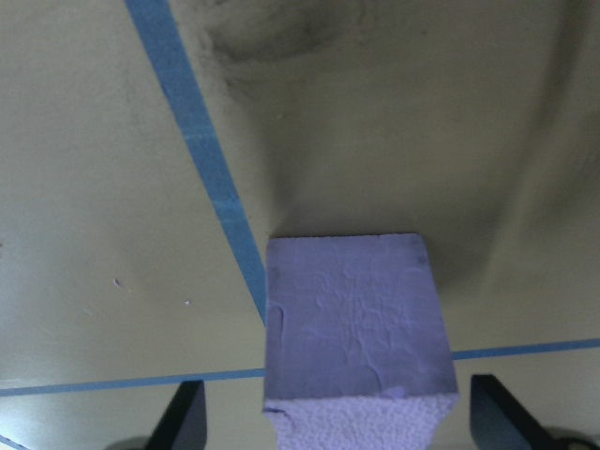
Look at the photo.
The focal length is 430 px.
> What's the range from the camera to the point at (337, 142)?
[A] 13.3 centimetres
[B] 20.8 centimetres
A
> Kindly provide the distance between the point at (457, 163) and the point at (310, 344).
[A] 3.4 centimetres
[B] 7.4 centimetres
B
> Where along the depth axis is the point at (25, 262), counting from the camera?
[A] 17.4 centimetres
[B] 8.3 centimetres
A
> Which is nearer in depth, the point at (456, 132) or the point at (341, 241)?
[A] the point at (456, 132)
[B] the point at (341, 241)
A
